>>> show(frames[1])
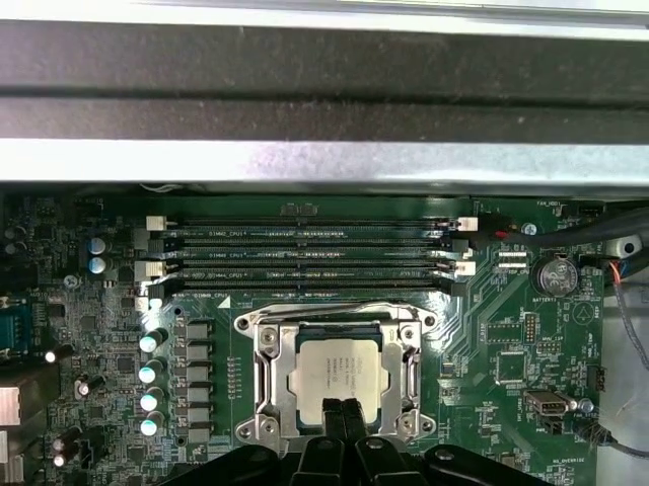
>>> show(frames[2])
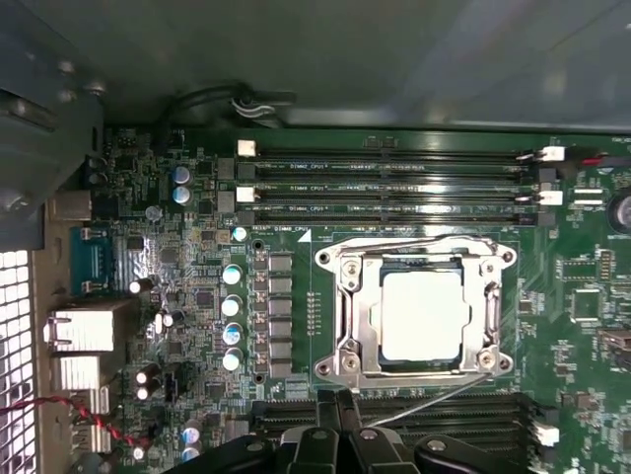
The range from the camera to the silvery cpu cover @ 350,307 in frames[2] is 18.9 cm.
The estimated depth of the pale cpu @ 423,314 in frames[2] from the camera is 18.8 cm.
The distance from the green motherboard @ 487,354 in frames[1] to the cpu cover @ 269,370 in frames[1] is 11.3 cm.
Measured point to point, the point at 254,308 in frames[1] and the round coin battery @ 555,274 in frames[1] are 15.4 cm apart.
